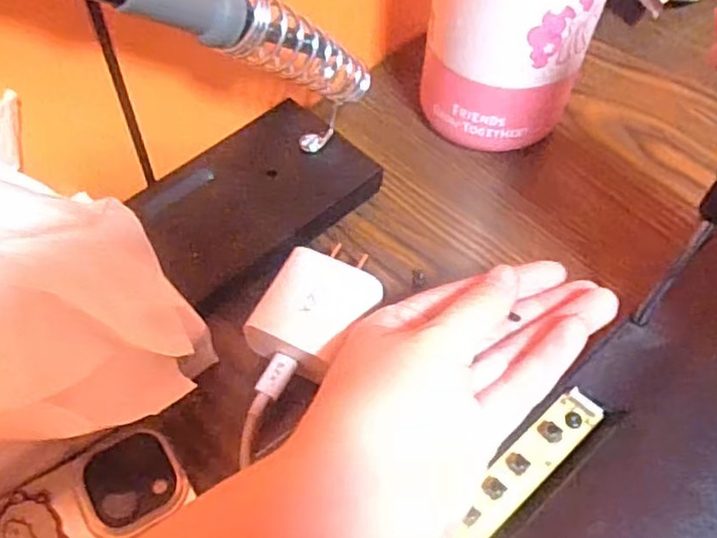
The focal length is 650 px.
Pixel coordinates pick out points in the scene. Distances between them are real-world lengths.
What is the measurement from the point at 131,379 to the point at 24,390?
33 mm

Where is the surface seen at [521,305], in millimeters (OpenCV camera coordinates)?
(60, 14, 244)

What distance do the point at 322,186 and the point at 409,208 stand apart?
0.143ft

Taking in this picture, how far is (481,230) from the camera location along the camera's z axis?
31.4 cm

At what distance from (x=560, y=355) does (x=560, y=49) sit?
0.138 metres

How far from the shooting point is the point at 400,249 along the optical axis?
0.303 meters

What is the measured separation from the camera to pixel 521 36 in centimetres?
27.9

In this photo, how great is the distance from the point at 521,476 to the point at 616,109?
221 millimetres

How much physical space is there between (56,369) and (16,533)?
0.201 feet

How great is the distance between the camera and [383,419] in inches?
7.27

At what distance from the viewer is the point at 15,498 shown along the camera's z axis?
218 millimetres

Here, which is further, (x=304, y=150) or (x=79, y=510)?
(x=304, y=150)

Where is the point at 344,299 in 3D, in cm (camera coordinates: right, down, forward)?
(-0.6, 1.2, 25.7)

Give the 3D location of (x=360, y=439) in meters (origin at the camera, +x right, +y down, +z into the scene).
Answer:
(0.000, 0.048, 0.180)

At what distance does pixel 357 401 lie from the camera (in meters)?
0.189

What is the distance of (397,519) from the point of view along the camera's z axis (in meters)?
0.181

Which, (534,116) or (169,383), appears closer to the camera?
(169,383)

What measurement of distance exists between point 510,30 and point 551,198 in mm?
87

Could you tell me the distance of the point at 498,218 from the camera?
319 mm

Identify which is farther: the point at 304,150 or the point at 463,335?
the point at 304,150

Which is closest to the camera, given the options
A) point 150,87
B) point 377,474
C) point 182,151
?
point 377,474

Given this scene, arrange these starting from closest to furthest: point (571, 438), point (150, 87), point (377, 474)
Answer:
point (377, 474), point (571, 438), point (150, 87)

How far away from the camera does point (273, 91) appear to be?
0.327 meters
